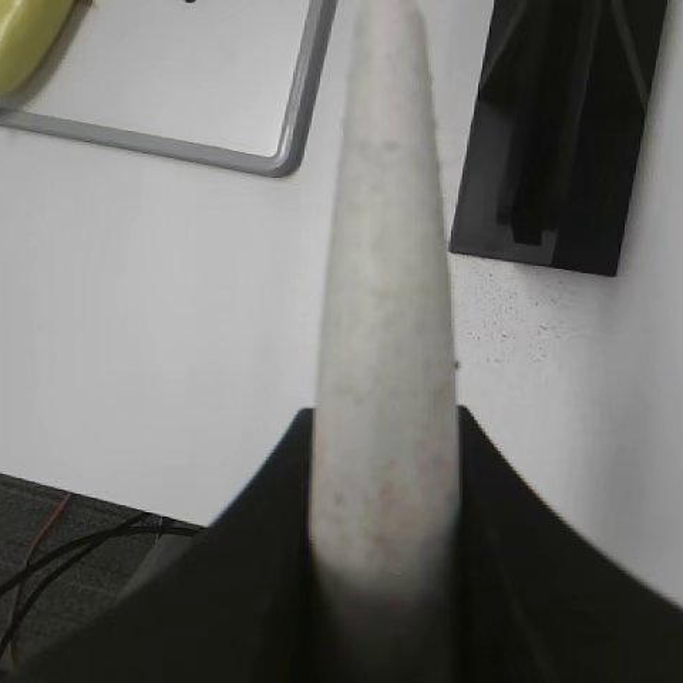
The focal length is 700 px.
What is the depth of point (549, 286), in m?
0.328
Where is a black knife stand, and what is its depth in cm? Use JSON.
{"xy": [559, 130], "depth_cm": 21.1}
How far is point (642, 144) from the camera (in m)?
0.322
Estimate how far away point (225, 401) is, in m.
0.359
